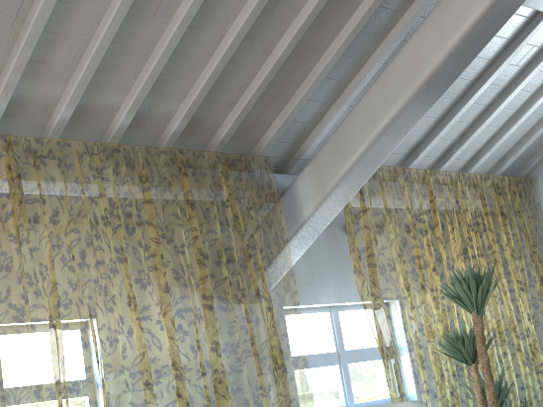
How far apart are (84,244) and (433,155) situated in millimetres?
4572

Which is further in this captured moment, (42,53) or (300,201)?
(300,201)

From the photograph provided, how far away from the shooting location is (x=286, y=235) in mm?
11218

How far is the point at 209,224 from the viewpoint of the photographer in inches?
444

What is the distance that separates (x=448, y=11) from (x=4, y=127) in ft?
9.06

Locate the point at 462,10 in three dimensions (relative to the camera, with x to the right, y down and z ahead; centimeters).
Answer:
(113, -115, 546)

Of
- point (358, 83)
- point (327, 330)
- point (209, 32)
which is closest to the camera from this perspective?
point (209, 32)

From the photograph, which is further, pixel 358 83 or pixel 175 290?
pixel 175 290

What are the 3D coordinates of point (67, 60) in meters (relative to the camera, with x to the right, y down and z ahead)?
(-1.14, -0.80, 4.88)

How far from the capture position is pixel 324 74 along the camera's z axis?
600cm

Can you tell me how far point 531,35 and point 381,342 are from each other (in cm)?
1130

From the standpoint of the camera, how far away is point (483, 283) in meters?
5.60

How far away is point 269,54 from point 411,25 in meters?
1.03

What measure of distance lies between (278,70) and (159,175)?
5216mm

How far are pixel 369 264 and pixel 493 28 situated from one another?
11895 millimetres

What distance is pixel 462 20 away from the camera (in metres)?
5.46

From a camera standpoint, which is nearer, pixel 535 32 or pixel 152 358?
pixel 535 32

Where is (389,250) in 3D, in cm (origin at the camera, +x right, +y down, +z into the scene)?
(165, 67, 1266)

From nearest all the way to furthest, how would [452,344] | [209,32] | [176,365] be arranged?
[209,32], [452,344], [176,365]

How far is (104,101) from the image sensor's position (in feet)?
17.3

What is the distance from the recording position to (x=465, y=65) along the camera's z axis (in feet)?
18.8

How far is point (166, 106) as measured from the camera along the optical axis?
5.58 m

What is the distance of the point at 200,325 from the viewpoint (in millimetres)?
9809
